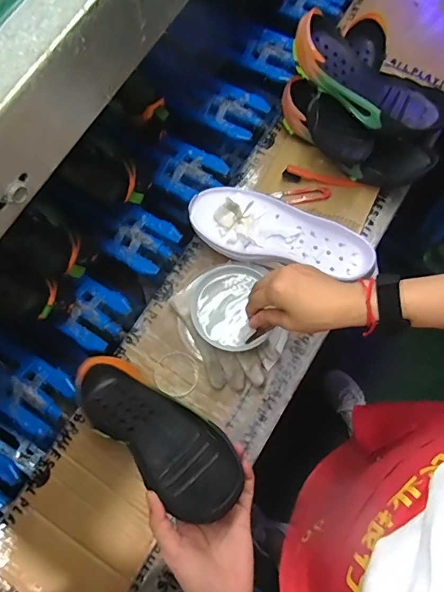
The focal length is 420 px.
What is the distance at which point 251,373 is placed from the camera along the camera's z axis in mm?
561

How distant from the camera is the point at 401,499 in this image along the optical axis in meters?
0.37

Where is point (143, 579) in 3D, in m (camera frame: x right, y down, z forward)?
(-0.098, 0.354, 0.530)

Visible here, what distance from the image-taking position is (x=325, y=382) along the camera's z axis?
1.26 meters

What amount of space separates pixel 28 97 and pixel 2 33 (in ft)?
0.14

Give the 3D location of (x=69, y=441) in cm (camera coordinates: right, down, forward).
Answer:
(-20.2, 19.4, 56.4)

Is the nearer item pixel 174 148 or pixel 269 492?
pixel 174 148

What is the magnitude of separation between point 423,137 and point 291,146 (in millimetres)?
190

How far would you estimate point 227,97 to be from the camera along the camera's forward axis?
741 millimetres

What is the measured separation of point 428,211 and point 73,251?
86.9 cm

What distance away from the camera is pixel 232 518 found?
0.43m

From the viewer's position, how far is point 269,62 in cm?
76.9

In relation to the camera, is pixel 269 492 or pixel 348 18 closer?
pixel 348 18

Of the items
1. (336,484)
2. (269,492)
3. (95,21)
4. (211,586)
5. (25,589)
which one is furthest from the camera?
(269,492)

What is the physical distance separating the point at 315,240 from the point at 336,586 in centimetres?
39.4

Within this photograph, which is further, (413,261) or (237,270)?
(413,261)

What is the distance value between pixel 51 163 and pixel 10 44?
8.3cm

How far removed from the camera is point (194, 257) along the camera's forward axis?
0.63 metres

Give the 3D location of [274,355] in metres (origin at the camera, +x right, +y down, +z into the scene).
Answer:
(0.070, 0.079, 0.562)

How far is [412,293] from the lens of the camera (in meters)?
0.40

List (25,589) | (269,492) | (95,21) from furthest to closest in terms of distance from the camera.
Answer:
1. (269,492)
2. (25,589)
3. (95,21)

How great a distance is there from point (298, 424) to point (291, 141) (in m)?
0.84

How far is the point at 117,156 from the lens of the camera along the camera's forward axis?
0.65 metres
